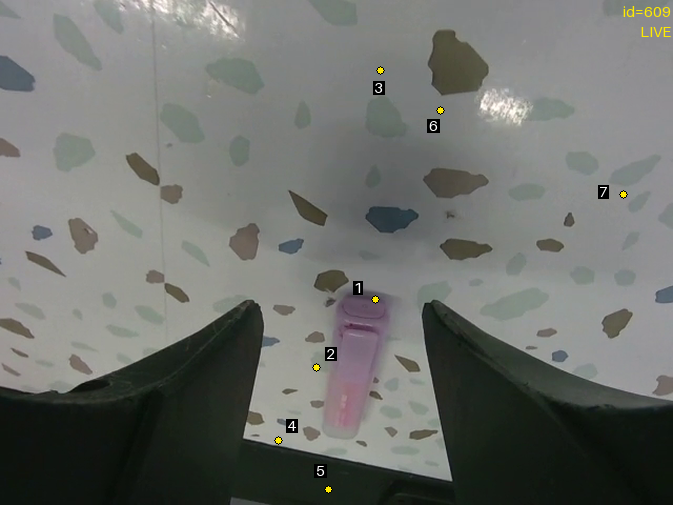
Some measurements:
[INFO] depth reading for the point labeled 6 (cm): 12.5
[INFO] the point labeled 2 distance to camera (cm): 22.7
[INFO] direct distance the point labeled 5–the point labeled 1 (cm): 23.1
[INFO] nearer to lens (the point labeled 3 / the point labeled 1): point labeled 3
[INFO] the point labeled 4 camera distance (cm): 29.4
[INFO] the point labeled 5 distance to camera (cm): 33.7
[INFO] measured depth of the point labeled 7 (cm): 13.8
